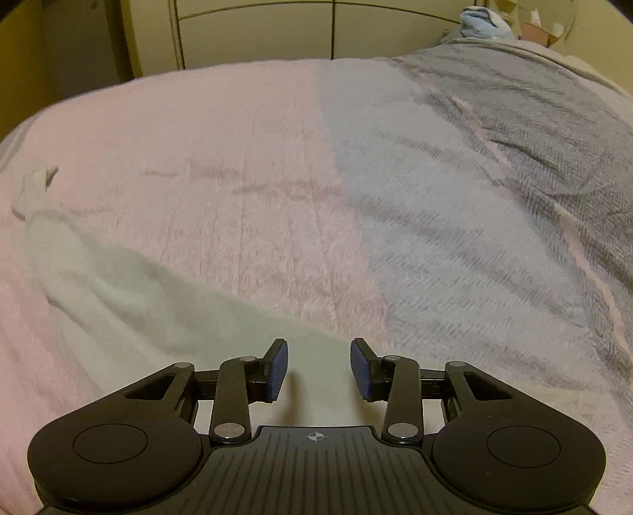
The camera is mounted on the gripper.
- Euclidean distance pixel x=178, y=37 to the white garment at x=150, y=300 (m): 1.85
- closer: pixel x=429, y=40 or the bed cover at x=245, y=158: bed cover at x=245, y=158
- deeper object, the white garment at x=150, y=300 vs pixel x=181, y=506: white garment at x=150, y=300
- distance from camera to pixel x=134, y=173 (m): 0.32
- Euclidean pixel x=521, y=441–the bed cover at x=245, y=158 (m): 0.35
